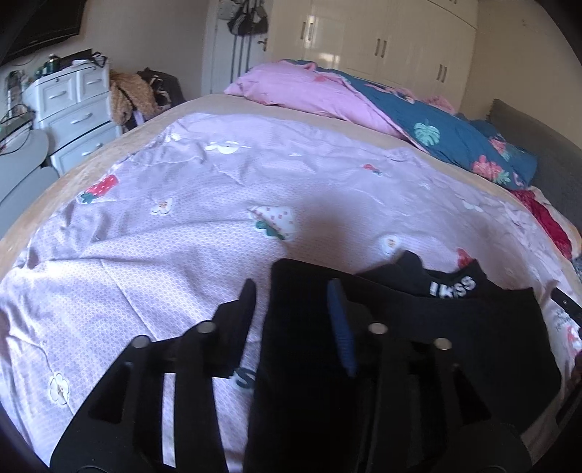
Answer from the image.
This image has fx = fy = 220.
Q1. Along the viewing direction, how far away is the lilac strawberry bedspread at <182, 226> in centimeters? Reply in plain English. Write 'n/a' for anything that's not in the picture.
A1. Around 22 centimetres.

